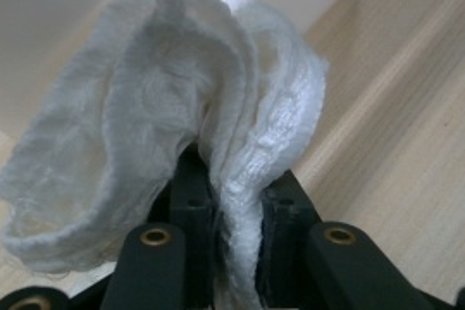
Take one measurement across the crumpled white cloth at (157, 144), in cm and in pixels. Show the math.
Actual span ≈ 6.7 cm
Edges: (23, 135), (298, 155)
Span in the image = √((298 - 23)² + (155 - 135)²) = 276 px
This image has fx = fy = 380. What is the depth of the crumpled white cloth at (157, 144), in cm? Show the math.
Depth = focal length · actual span / span in the image = 380 · 6.7 / 276 = 9.2 cm
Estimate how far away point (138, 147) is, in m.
0.09
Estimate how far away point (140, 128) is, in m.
0.09
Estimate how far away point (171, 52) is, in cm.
8.8
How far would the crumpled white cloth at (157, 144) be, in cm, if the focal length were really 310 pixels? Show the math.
Depth = focal length · actual span / span in the image = 310 · 6.7 / 276 = 7.5 cm
